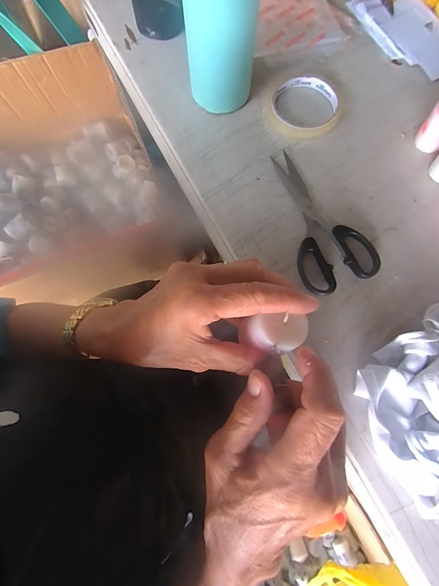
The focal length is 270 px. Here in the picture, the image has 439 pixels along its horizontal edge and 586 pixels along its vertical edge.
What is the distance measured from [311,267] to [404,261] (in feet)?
0.324

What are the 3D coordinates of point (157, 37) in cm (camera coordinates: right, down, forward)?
(-8.1, -33.5, 35.3)

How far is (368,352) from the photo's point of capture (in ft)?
0.861

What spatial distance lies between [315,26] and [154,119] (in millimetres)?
243

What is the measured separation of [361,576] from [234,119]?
0.517m

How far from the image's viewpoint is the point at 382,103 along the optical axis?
1.101 feet

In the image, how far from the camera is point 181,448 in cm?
29.8

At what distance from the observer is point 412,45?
34.6cm

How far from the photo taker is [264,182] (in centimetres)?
30.9

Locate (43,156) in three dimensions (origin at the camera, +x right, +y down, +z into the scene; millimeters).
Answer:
(-339, -262, 518)

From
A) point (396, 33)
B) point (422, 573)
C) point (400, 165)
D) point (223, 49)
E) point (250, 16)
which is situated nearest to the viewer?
point (422, 573)

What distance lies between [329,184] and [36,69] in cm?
48.3

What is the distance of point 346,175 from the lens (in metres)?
0.309

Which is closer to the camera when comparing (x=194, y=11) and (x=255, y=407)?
(x=255, y=407)

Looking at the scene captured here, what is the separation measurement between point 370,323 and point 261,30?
0.385m

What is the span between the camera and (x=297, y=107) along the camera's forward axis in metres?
0.335

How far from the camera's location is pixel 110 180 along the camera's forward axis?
54.1 cm

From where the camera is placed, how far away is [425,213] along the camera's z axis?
0.298 metres

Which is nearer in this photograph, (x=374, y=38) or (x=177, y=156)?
(x=177, y=156)

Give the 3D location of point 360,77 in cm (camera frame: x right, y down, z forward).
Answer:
(18.0, -27.5, 34.5)

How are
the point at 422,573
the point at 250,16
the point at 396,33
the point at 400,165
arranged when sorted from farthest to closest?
the point at 396,33
the point at 400,165
the point at 250,16
the point at 422,573

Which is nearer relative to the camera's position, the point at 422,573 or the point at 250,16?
the point at 422,573

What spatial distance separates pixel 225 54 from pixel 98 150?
0.352m
